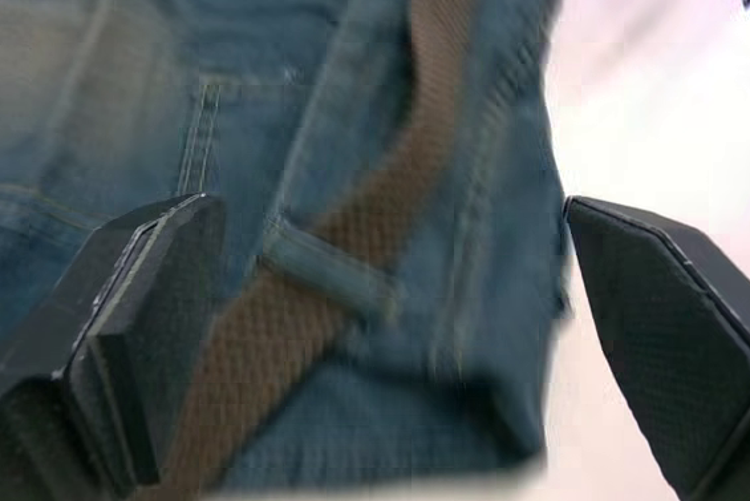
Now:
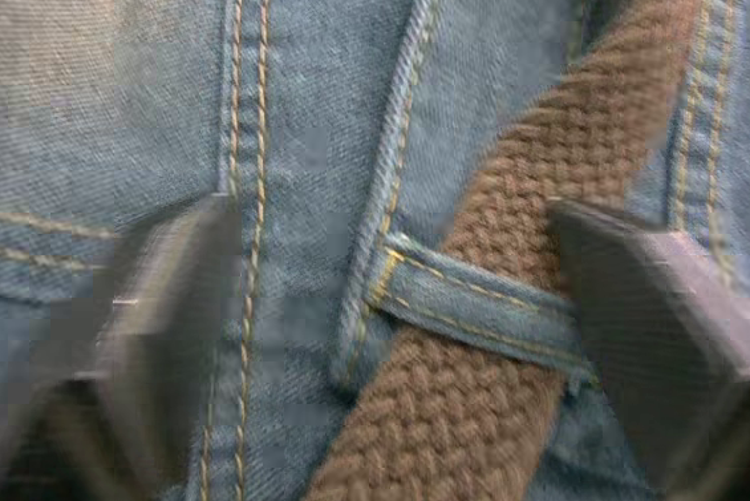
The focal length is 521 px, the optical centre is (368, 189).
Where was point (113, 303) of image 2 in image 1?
on the gripper
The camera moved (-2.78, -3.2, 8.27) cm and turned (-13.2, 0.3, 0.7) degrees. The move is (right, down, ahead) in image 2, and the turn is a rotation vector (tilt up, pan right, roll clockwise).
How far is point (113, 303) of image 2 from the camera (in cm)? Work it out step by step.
Same point in image 1: it moves with the camera, so can't triangulate
Estimated depth ≈ 6.1 cm
